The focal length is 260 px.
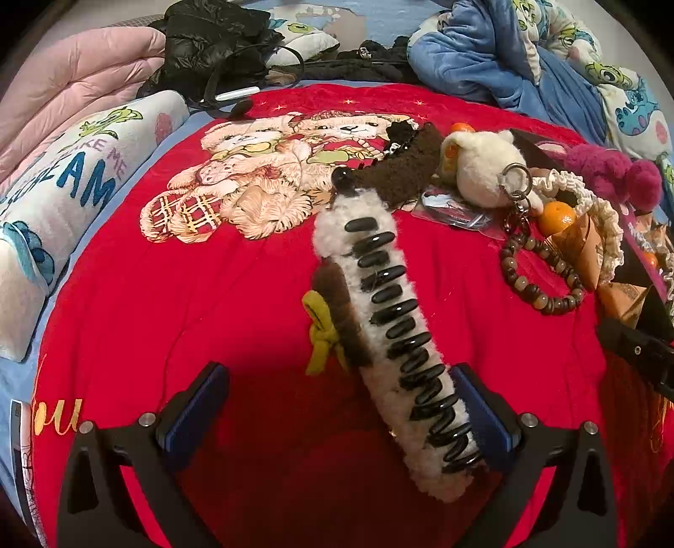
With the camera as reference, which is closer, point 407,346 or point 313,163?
point 407,346

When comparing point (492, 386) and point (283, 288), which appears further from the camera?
point (283, 288)

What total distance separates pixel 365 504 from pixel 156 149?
510mm

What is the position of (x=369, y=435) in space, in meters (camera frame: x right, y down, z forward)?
(0.012, 0.055, 0.086)

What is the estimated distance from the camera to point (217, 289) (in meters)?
0.126

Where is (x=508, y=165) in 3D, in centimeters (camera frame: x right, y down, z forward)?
(10.5, -7.6, 12.0)

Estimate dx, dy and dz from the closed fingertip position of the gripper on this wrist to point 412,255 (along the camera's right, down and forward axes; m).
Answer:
(0.042, -0.054, 0.009)

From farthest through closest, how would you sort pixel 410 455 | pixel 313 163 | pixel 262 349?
pixel 313 163 > pixel 262 349 > pixel 410 455

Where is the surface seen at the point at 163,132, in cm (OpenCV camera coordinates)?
(-32.9, -29.5, 33.8)

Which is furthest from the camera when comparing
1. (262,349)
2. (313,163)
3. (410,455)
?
(313,163)

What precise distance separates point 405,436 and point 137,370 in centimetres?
12.6

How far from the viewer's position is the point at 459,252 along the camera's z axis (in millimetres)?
140

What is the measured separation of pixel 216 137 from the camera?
27.7 cm

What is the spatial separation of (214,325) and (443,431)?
0.354 feet

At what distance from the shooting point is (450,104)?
0.379 metres

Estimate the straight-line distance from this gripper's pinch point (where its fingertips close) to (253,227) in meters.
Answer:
0.093

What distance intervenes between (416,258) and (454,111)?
16.35 inches

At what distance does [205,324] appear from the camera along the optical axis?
11.3cm

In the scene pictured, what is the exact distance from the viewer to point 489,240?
145 millimetres

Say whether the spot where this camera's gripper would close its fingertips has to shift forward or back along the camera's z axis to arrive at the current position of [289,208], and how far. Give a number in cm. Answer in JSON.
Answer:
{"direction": "forward", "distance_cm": 3.4}

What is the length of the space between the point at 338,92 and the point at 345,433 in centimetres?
53.0

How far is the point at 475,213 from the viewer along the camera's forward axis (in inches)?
6.13

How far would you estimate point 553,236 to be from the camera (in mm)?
147

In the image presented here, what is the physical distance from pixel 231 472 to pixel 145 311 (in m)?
0.098

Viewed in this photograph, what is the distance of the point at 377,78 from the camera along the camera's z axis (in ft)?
1.940

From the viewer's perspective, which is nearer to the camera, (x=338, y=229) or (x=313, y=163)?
(x=338, y=229)

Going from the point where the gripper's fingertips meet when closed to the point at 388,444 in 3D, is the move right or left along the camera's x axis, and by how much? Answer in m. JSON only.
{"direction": "right", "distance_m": 0.019}
